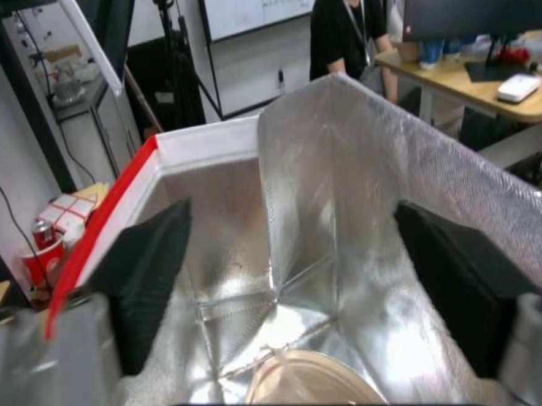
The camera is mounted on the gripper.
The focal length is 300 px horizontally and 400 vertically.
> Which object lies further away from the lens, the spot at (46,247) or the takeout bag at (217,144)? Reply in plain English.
Of the spot at (46,247) and the takeout bag at (217,144), the more remote from the camera is the spot at (46,247).
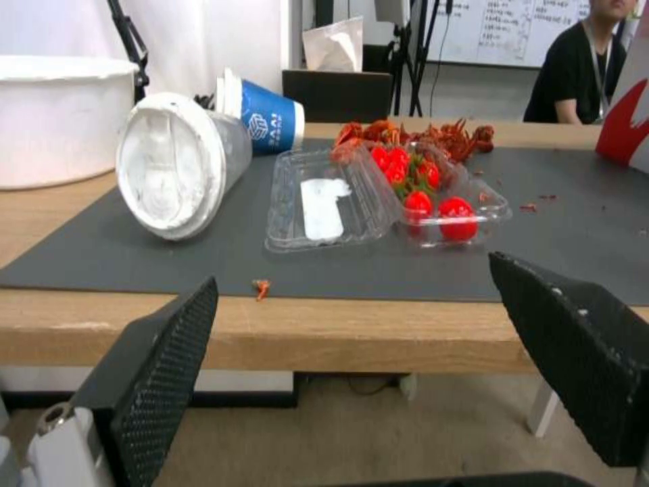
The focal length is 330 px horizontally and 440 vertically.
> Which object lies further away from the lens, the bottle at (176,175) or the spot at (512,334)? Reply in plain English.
Of the bottle at (176,175) and the spot at (512,334), the more remote from the camera is the bottle at (176,175).
